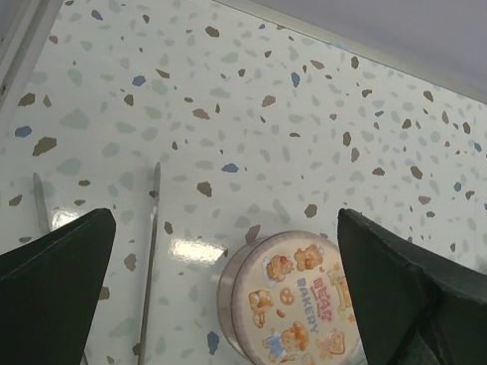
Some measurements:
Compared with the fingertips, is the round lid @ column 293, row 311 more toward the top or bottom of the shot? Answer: Bottom.
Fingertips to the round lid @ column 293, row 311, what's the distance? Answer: 24.3 centimetres.
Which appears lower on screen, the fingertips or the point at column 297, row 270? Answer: The point at column 297, row 270.
